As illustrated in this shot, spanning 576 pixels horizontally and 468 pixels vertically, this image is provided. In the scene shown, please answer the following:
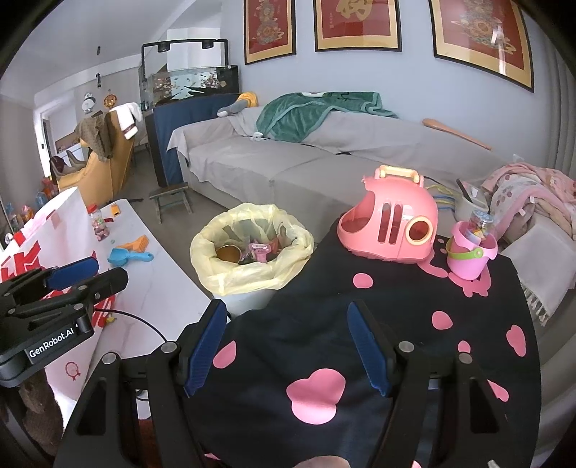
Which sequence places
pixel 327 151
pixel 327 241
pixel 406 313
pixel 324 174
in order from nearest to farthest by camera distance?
pixel 406 313 → pixel 327 241 → pixel 324 174 → pixel 327 151

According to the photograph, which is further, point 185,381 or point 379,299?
point 379,299

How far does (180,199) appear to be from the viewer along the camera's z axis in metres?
1.679

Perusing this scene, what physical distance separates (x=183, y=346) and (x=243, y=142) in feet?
5.513

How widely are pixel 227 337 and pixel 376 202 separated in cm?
33.9

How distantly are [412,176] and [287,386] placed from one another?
41.6 centimetres

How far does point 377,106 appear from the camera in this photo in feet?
3.808

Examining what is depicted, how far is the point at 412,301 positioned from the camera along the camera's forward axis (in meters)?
0.327

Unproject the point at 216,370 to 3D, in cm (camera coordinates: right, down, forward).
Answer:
(-9.7, 17.4, 26.2)

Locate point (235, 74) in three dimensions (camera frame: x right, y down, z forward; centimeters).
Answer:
(-54.6, -183.8, 182.4)

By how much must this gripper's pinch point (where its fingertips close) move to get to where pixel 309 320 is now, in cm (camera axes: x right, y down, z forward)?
(3.3, 7.8, 19.0)

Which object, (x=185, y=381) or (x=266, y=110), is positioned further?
(x=266, y=110)

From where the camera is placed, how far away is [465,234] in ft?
1.131

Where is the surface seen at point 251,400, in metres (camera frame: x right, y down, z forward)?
(-0.042, 0.187, 0.215)

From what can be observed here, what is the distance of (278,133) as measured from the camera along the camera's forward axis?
1.580 m

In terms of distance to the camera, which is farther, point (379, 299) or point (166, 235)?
point (166, 235)

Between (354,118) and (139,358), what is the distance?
4.863 feet

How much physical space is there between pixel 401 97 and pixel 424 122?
0.819 ft

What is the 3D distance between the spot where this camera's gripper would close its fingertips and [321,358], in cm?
18.6

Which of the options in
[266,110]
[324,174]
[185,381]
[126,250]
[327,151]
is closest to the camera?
[185,381]

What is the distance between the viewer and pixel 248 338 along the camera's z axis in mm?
296

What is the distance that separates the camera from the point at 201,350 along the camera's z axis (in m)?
0.078

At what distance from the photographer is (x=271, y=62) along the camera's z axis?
1.550 metres

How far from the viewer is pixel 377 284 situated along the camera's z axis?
1.211ft

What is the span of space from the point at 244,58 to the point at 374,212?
238.8 centimetres

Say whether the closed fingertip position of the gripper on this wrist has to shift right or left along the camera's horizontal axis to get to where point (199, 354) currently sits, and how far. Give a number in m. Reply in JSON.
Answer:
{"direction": "left", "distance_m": 0.036}

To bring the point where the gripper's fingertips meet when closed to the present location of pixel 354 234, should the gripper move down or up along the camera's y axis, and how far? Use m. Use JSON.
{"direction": "up", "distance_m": 0.055}
